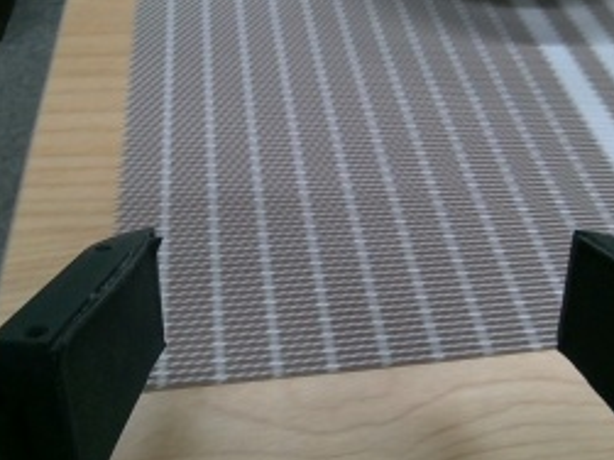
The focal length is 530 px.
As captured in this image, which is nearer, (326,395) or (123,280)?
(123,280)

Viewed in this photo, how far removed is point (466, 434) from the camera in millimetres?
118

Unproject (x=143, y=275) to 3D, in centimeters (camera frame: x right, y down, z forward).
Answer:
(-2.6, 0.7, 8.5)

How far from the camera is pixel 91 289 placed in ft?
0.237

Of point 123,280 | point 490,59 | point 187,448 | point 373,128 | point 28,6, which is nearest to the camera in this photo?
point 123,280

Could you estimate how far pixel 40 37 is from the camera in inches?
47.18

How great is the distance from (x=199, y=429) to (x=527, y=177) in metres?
0.120

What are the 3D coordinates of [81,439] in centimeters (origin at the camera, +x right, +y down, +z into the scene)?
(-2.8, 2.6, 6.6)

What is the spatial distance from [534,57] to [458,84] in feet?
0.125

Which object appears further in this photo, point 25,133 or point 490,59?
point 25,133

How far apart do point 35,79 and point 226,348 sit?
1.189 m

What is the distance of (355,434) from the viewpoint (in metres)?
0.116

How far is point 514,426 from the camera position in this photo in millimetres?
119

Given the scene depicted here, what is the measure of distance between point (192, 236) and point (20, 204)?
0.047 m

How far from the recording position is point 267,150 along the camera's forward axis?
0.161 meters

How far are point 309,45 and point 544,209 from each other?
99 mm

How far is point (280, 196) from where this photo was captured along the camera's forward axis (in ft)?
0.497

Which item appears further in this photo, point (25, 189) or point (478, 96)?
point (478, 96)

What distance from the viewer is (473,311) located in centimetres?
13.6

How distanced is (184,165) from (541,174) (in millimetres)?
110

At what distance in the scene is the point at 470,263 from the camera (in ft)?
0.473

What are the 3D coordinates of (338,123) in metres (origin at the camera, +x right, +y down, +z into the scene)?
(0.010, -0.034, 0.171)

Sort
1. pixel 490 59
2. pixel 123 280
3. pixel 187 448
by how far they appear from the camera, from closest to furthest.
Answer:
1. pixel 123 280
2. pixel 187 448
3. pixel 490 59
